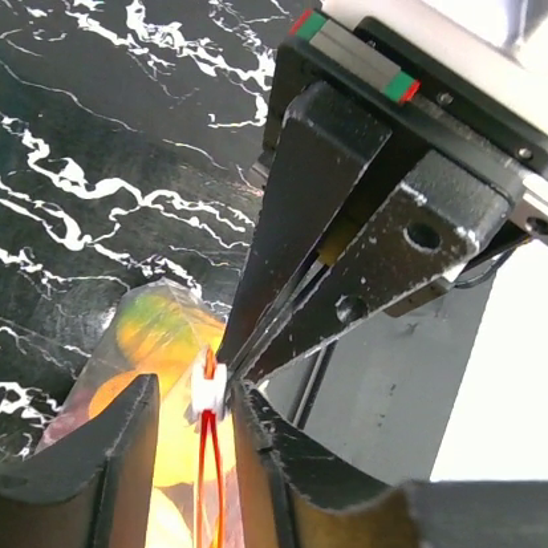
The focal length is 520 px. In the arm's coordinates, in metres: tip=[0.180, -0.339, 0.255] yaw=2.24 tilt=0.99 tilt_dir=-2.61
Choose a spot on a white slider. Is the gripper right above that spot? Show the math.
White slider: at (206, 385)
Where the gripper would land: (129, 383)
Error right in the picture ≈ 0.007 m
Error up in the picture ≈ 0.001 m
Picture right, in the arm's axes = (cos(yaw), sin(yaw)) = (cos(2.24), sin(2.24)) = (-0.620, 0.784)
Picture up, in the arm's axes = (-sin(yaw), cos(yaw)) = (-0.784, -0.620)
Move = error right × picture right + error up × picture up = 0.007 × (-0.620, 0.784) + 0.001 × (-0.784, -0.620) = (-0.005, 0.005) m
Target = tip + move = (0.180, -0.339) + (-0.005, 0.005) = (0.175, -0.334) m
Length of the move = √((-0.005)² + 0.005²) = 0.007 m
Lined up (within 0.02 m)? 0.007 < 0.02, so yes
